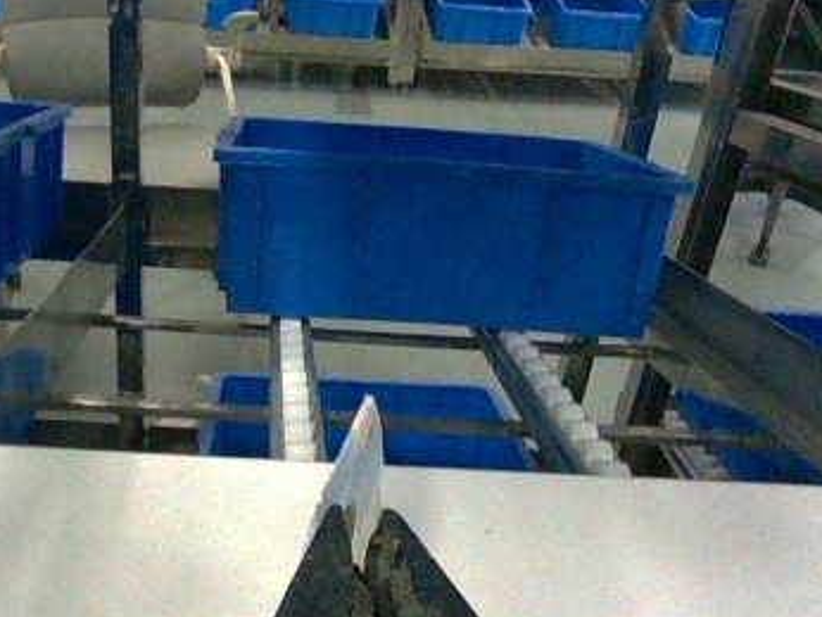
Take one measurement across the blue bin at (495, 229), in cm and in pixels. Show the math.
True span ≈ 44.9 cm
Edge pixels: (222, 213), (661, 240)
Span in pixels = √((661 - 222)² + (240 - 213)²) = 440 px
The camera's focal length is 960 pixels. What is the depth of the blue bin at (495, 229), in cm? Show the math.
Distance = focal length × true span / span in pixels = 960 × 44.9 / 440 = 98.0 cm
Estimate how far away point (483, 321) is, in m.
1.003
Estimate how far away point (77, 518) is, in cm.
50.6
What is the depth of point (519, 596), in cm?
47.3
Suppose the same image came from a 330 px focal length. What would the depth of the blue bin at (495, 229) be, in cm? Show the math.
Distance = focal length × true span / span in pixels = 330 × 44.9 / 440 = 33.7 cm
